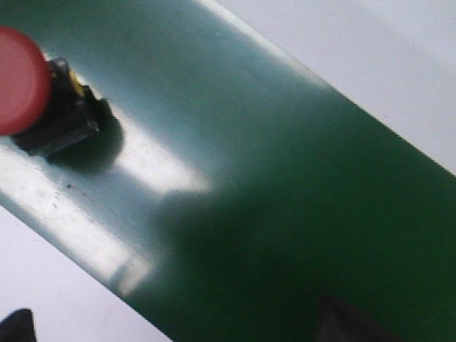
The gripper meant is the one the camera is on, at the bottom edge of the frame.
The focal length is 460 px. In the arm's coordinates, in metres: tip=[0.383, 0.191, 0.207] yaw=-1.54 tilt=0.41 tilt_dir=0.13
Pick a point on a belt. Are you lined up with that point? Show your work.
Belt: pixel (270, 234)
Going straight down, the gripper lands at: (193, 289)
Gap right in the picture ≈ 0.039 m
Gap up in the picture ≈ 0.027 m
Picture right, in the arm's axes = (cos(yaw), sin(yaw)) = (cos(-1.54), sin(-1.54)) = (0.031, -1.000)
Picture up, in the arm's axes = (-sin(yaw), cos(yaw)) = (1.000, 0.031)
Move = gap right · picture right + gap up · picture up = 0.039 · (0.031, -1.000) + 0.027 · (1.000, 0.031) = (0.028, -0.038) m
Target = tip + move = (0.383, 0.191) + (0.028, -0.038) = (0.411, 0.153) m
Length of the move = √(0.028² + (-0.038)²) = 0.047 m
Lined up (within 0.02 m)? 0.047 ≥ 0.02, so no
